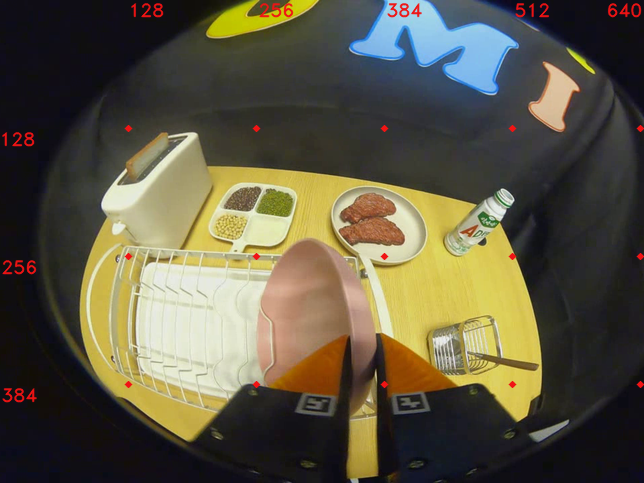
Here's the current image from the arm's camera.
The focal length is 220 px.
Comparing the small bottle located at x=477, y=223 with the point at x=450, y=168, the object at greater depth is the point at x=450, y=168.
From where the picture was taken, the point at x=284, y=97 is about 0.395 m away.
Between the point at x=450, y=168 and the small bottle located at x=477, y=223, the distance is 0.271 m.
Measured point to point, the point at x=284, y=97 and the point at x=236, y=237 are 0.369 m apart.
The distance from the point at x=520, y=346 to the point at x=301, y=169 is 0.766 m.
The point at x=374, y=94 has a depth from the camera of 0.375 m.
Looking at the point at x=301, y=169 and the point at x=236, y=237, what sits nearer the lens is the point at x=236, y=237.
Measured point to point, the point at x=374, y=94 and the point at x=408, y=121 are 0.112 m apart.
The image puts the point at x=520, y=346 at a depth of 0.283 m.
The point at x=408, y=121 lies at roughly 0.421 m from the camera.
